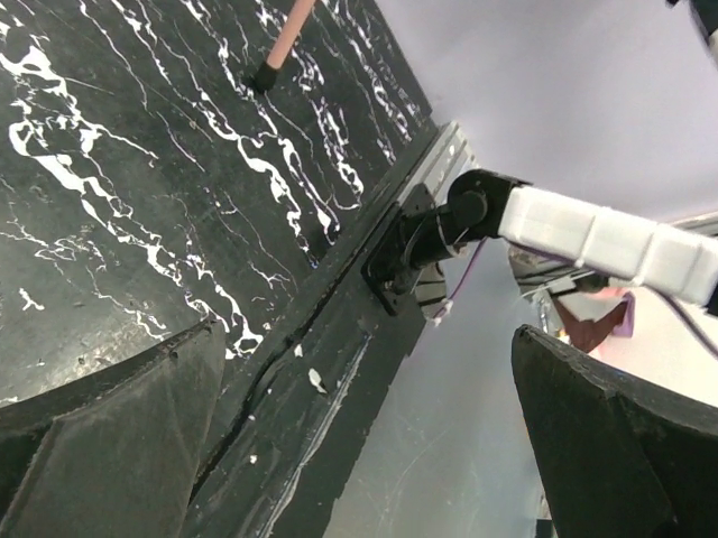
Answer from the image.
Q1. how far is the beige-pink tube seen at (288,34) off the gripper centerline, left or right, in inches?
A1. It's 2.8 inches left.

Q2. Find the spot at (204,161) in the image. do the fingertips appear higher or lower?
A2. In the image, the fingertips appear lower than the spot at (204,161).

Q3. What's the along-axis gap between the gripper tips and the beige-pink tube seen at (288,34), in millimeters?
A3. 341 millimeters.

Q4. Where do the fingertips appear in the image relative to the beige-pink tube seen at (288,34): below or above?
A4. The fingertips appear below the beige-pink tube seen at (288,34) in the image.

